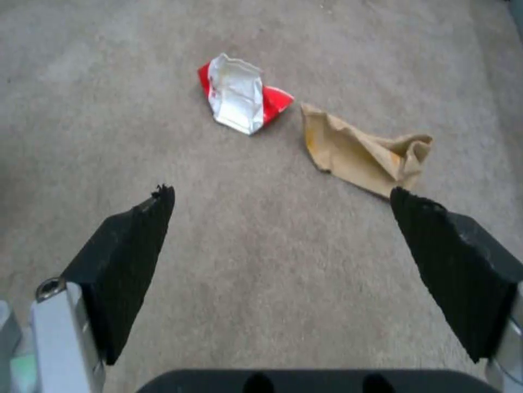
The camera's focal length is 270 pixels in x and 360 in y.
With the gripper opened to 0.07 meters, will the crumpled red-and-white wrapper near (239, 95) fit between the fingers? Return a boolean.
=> false
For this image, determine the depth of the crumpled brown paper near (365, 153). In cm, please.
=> 37.2 centimeters
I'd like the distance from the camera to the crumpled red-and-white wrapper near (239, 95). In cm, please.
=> 40.5 centimeters
